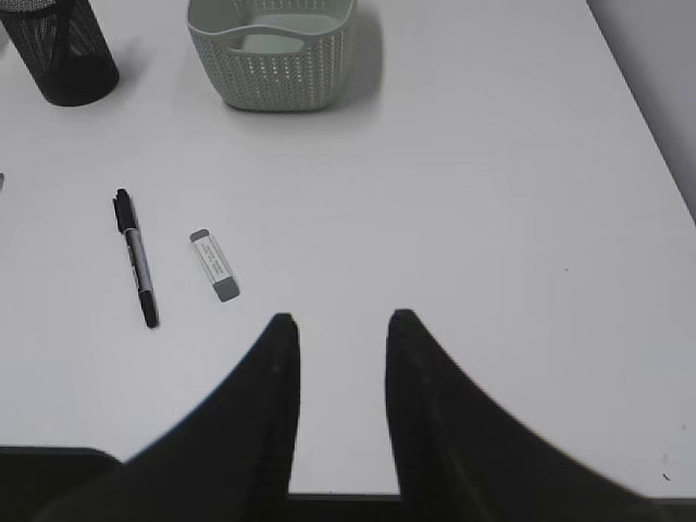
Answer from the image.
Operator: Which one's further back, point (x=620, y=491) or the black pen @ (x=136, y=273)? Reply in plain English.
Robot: Checking point (x=620, y=491) against the black pen @ (x=136, y=273), the farther from the camera turns out to be the black pen @ (x=136, y=273).
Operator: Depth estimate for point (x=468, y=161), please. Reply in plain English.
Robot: Point (x=468, y=161) sits 18.4 inches from the camera.
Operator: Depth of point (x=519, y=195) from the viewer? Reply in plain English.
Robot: Point (x=519, y=195) is at a depth of 17.4 inches.
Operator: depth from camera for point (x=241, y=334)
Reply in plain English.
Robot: From where the picture was taken, point (x=241, y=334) is about 14.6 inches away.
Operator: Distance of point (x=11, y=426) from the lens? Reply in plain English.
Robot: The camera is separated from point (x=11, y=426) by 13.2 inches.
